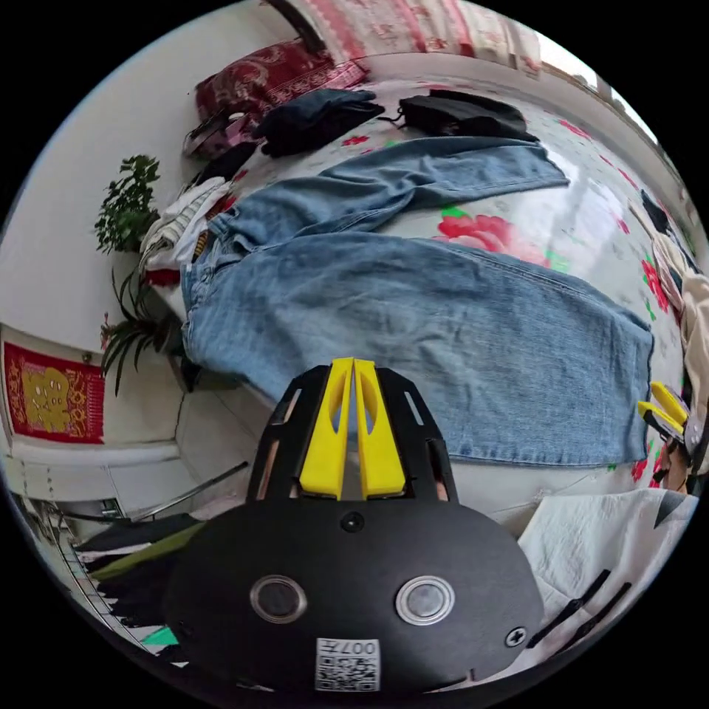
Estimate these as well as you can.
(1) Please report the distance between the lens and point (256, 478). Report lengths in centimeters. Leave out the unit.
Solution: 6.0
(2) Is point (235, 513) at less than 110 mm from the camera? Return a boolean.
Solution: true
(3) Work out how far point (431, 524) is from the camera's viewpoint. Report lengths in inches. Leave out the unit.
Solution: 1.7
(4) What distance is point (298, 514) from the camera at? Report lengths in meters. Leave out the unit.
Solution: 0.047
